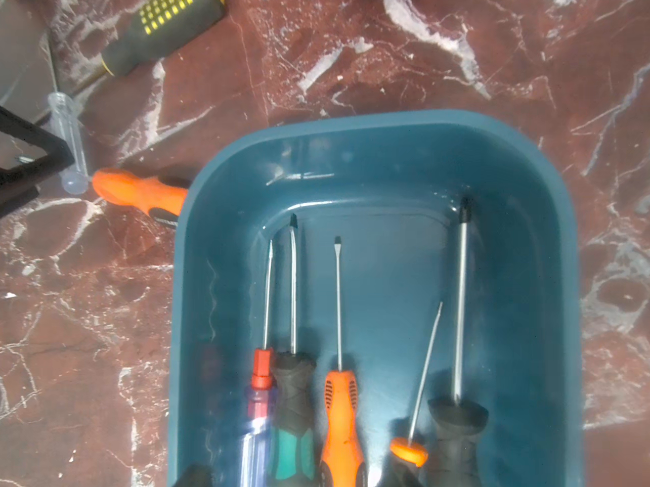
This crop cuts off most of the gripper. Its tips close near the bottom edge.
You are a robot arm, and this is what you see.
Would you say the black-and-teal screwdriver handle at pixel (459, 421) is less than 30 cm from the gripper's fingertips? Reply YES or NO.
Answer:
YES.
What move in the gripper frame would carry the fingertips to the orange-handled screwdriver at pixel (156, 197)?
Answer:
8.7 cm left, 4.0 cm up and 14.7 cm forward.
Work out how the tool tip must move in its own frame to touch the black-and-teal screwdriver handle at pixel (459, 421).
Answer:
7.9 cm right, 4.0 cm down and 5.9 cm forward.
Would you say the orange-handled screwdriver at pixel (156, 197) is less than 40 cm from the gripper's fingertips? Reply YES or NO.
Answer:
YES.
